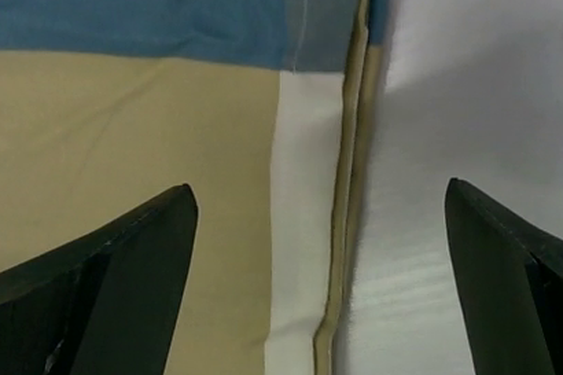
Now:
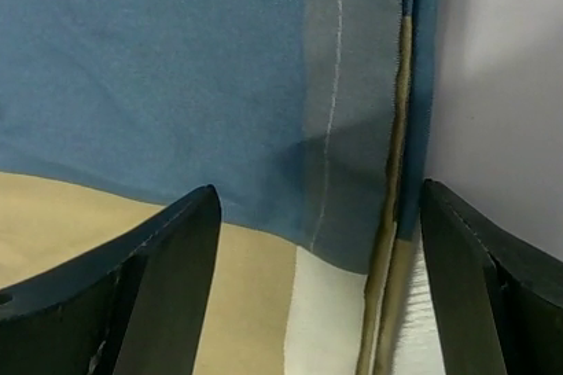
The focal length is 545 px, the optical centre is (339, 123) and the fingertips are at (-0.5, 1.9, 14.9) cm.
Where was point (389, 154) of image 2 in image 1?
out of view
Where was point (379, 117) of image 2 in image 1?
out of view
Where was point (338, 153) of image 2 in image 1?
out of view
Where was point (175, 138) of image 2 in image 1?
out of view
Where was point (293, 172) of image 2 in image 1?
[275, 6]
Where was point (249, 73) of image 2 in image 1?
out of view
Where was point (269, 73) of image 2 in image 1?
out of view
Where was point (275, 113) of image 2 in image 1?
out of view
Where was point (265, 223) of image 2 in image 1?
[251, 57]
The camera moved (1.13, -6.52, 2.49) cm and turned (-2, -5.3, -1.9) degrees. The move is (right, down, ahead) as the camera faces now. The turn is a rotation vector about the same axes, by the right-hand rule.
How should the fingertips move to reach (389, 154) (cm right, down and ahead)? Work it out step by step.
Same point in image 1: out of view, so can't triangulate
Estimated depth ≈ 14.7 cm
Right of the camera = (x - centre x) × depth / focal length = (389 - 339) × 14.7 / 545 = 1.3 cm
Down from the camera = (y - centre y) × depth / focal length = (154 - 123) × 14.7 / 545 = 0.8 cm
From the fingertips = (right, down, depth) - fingertips = (1.3, 0.8, 14.7) - (-0.5, 1.9, 14.9) = (1.8, -1.1, -0.2) cm
Would closing now pinch that exact spot? maybe
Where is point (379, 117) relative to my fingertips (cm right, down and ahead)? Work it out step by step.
Same point in image 1: out of view, so can't triangulate
Estimated depth ≈ 14.7 cm
Right of the camera = (x - centre x) × depth / focal length = (379 - 339) × 14.7 / 545 = 1.1 cm
Down from the camera = (y - centre y) × depth / focal length = (117 - 123) × 14.7 / 545 = -0.2 cm
From the fingertips = (right, down, depth) - fingertips = (1.1, -0.2, 14.7) - (-0.5, 1.9, 14.9) = (1.6, -2.1, -0.2) cm
Would closing now pinch that exact spot? maybe
